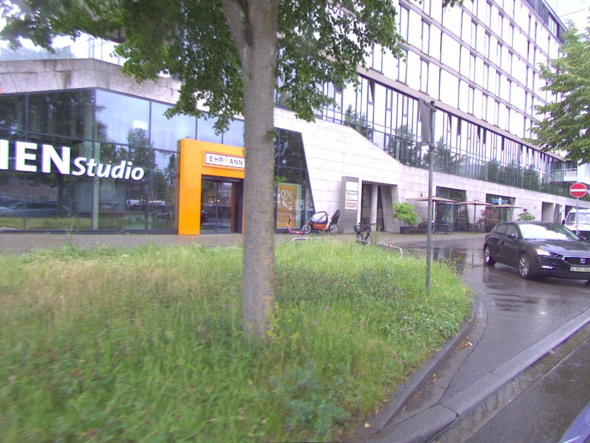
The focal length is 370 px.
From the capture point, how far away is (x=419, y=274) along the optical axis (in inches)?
289

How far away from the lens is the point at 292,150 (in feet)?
114

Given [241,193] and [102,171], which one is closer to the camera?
[102,171]

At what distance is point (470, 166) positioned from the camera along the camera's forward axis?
33.8 meters

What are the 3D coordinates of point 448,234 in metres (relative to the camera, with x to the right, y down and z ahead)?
(11.17, 0.91, 26.16)

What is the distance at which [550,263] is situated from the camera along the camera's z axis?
8.11 m

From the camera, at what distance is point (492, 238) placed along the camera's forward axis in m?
11.2

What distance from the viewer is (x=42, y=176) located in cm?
1321

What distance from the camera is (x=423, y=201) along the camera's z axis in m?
28.6

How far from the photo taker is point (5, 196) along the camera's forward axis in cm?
1267

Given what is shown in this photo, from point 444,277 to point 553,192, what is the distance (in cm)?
5459

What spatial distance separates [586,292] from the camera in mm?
7141

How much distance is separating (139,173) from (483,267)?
13038mm

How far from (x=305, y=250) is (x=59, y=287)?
5448 millimetres

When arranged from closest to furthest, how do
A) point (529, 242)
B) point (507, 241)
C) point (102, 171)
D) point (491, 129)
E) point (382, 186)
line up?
point (529, 242)
point (507, 241)
point (102, 171)
point (382, 186)
point (491, 129)

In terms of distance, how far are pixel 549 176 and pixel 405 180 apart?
4255 centimetres

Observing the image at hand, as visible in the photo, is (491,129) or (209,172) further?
(491,129)

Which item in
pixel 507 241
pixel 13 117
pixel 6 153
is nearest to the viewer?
pixel 507 241

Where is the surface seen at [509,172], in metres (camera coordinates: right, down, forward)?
(24.07, -5.23, 39.99)

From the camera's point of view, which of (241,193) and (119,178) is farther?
(241,193)

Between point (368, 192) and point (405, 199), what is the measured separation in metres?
2.97

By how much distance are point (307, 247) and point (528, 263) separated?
17.9ft

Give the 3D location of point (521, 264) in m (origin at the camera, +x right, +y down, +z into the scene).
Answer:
(5.66, 1.04, 8.93)
